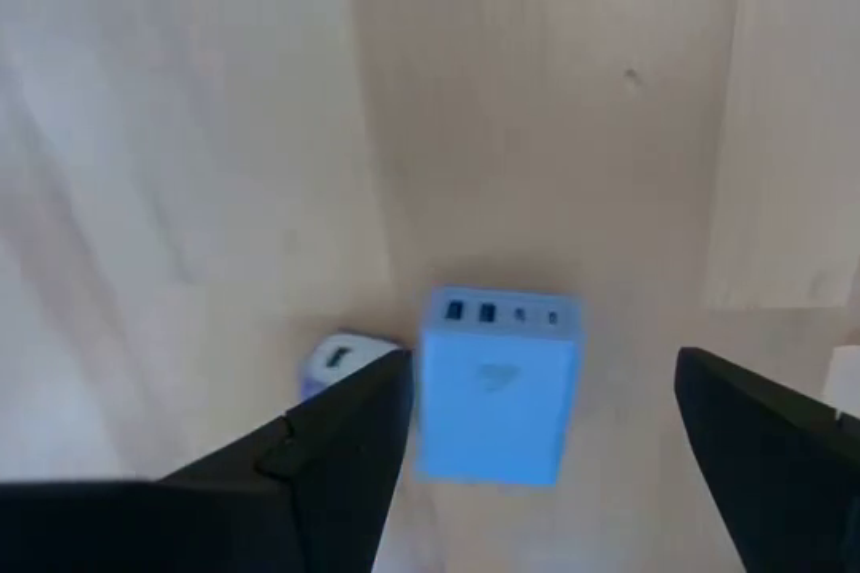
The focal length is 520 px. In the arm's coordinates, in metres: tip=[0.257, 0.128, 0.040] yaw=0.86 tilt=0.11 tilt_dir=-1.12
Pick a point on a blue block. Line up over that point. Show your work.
Blue block: pixel (502, 336)
Where the gripper would land: (546, 267)
Gap right in the image ≈ -0.011 m
Gap up in the image ≈ -0.008 m
Image right, in the arm's axes = (cos(yaw), sin(yaw)) = (cos(0.86), sin(0.86)) = (0.652, 0.758)
Image up, in the arm's axes = (-sin(yaw), cos(yaw)) = (-0.758, 0.652)
Move = gap right × image right + gap up × image up = -0.011 × (0.652, 0.758) + (-0.008) × (-0.758, 0.652) = (-0.001, -0.014) m
Goal = tip + move = (0.257, 0.128) + (-0.001, -0.014) = (0.256, 0.114) m
Length of the move = √((-0.001)² + (-0.014)²) = 0.014 m
Lined up before moving (within 0.02 m)? 0.014 < 0.02, so yes
